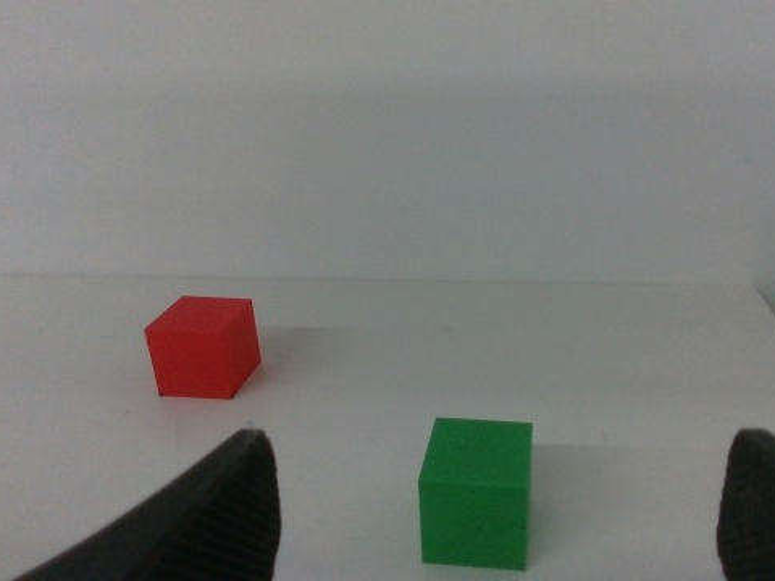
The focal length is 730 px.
Taking image rows numbered from the top, is the row of the red cube @ (201, 336) minus the row of the green cube @ (473, 476) negative or positive? negative
To start with the leftmost of the two items in the image, which should the arm pick up, the red cube @ (201, 336) or the green cube @ (473, 476)? the red cube
Suppose I mirror this picture across its horizontal axis. Would the red cube @ (201, 336) then appear on the right or left? left
